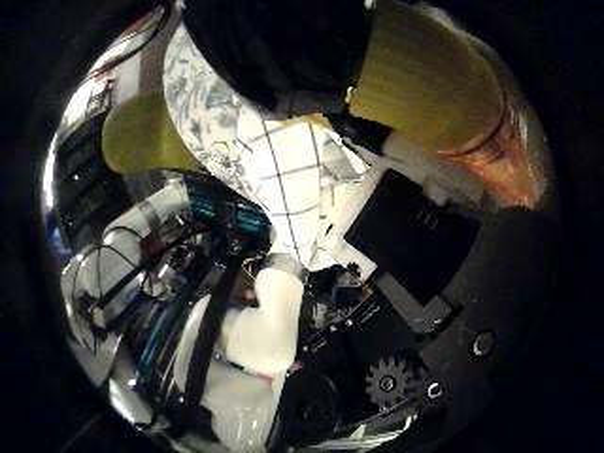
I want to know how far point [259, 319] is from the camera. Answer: 18.6 cm
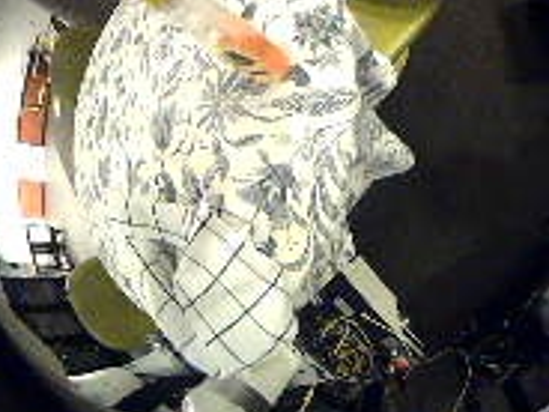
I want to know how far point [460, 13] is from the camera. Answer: 55.7 cm
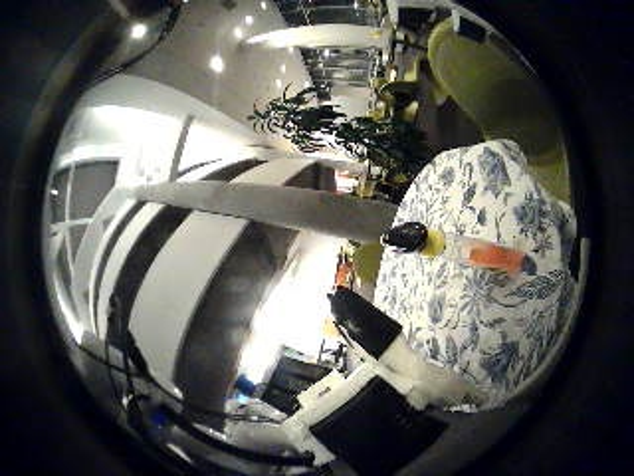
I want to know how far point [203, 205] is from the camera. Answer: 225.6 cm
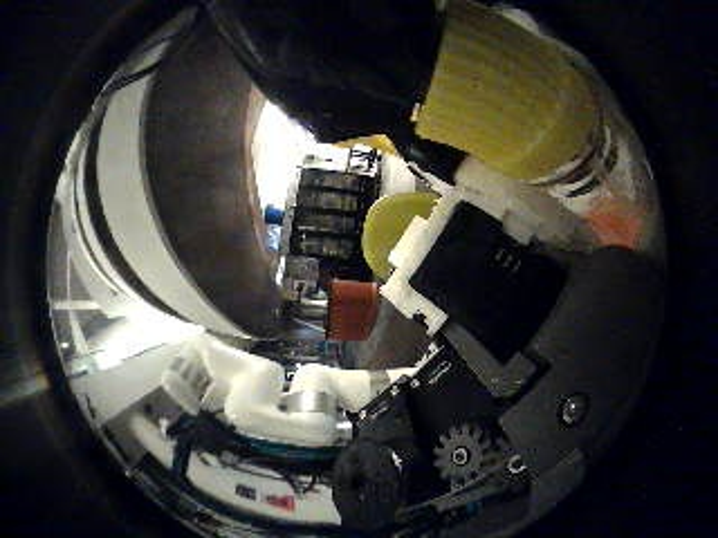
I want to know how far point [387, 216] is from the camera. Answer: 66.9 cm
